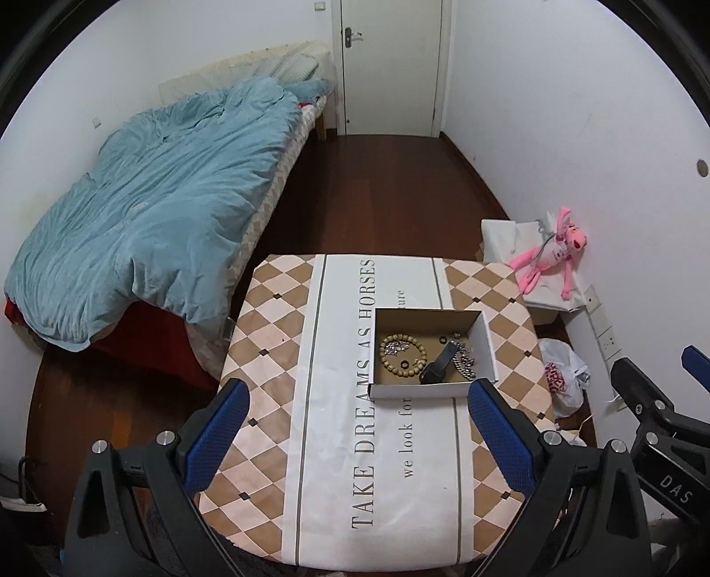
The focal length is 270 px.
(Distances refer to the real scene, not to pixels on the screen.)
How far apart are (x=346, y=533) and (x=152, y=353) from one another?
0.631 metres

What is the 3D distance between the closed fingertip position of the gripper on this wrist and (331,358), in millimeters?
312

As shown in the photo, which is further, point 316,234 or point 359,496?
point 316,234

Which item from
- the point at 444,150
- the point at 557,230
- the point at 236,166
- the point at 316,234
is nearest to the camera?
the point at 236,166

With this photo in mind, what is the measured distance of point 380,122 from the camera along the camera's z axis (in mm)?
2042

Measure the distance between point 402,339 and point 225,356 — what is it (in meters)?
0.376

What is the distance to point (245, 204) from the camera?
582mm

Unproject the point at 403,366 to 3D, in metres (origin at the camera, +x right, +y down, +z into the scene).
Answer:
(0.074, 0.102, 0.420)

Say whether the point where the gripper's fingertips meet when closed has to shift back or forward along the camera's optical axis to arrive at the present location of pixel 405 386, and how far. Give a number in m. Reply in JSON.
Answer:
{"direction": "forward", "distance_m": 0.203}

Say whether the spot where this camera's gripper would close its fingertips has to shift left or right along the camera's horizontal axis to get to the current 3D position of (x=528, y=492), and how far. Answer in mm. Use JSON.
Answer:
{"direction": "right", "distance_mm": 52}

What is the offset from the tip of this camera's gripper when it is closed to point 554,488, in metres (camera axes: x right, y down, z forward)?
(0.051, 0.014, -0.087)

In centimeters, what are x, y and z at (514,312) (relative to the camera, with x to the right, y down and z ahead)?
(31.3, 2.1, 47.9)

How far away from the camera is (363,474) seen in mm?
326

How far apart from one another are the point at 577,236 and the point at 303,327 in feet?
3.015

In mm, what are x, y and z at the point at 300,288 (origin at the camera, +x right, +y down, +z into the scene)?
(-109, -26, 521)

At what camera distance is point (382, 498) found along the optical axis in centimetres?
30.3

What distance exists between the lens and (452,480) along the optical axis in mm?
313

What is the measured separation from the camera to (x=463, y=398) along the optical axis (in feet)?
1.271

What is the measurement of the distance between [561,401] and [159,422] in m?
1.401

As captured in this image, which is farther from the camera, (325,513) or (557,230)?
(557,230)

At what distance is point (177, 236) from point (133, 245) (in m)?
0.094

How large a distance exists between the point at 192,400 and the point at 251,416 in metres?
0.638

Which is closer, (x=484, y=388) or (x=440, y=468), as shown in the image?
(x=484, y=388)

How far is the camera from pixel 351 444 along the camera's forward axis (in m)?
0.353

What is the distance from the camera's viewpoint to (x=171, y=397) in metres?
0.806

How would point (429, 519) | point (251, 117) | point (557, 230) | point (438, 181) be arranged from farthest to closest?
point (438, 181) > point (251, 117) > point (557, 230) > point (429, 519)

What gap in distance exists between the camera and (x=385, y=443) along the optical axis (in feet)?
1.156
